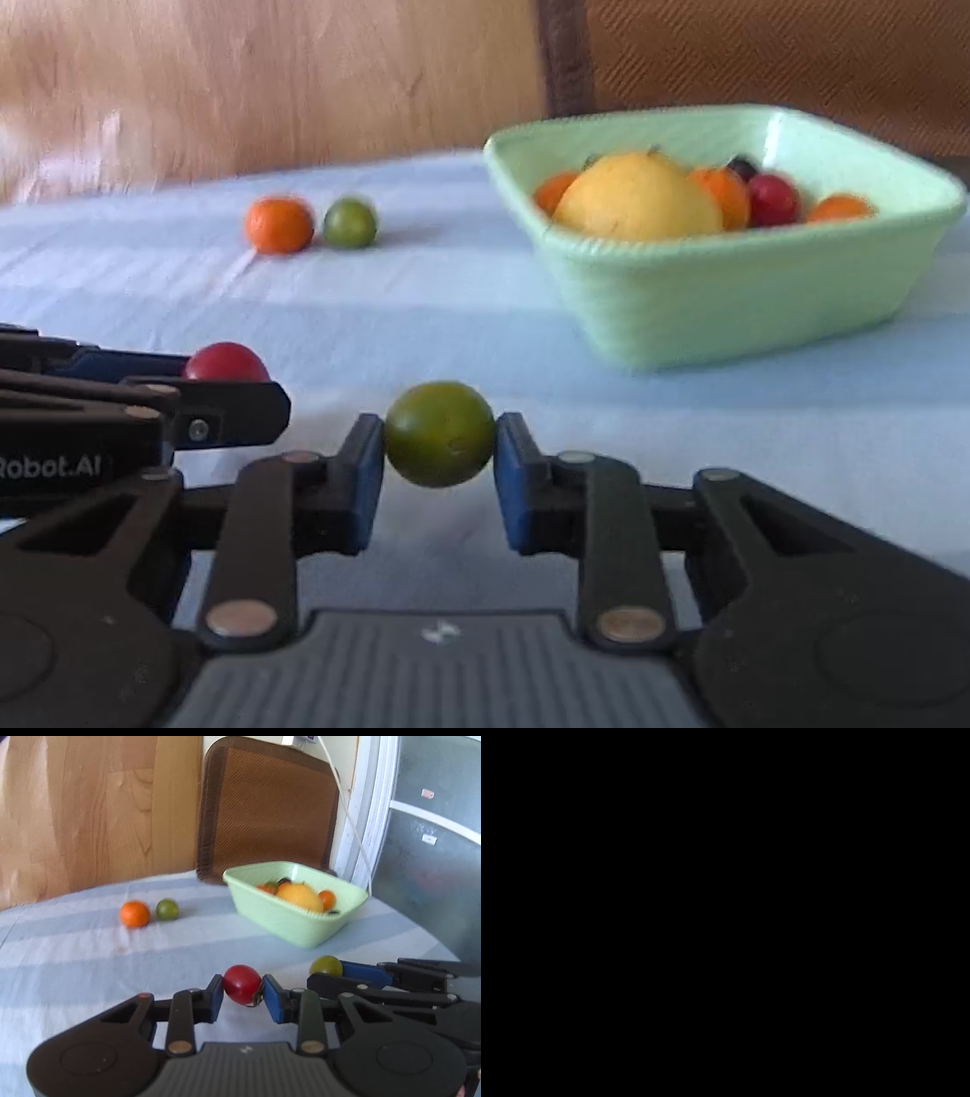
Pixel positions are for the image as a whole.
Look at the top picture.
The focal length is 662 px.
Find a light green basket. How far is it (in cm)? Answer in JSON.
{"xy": [733, 297], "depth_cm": 18.9}
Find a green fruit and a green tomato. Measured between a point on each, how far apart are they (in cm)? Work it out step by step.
Green fruit: at (351, 225), depth ≈ 33.9 cm
Green tomato: at (440, 433), depth ≈ 13.3 cm
Difference in the image plane ≈ 7.2 cm
Depth difference = 33.9 - 13.3 = 20.6 cm
Distance = sqrt(difference in the image plane^2 + depth difference^2) = sqrt(7.2^2 + 20.6^2) = 21.8 cm
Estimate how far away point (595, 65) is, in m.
0.450
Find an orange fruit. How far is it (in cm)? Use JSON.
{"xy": [278, 225], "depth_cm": 34.6}
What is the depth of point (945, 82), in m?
0.378
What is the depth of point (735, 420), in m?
0.185
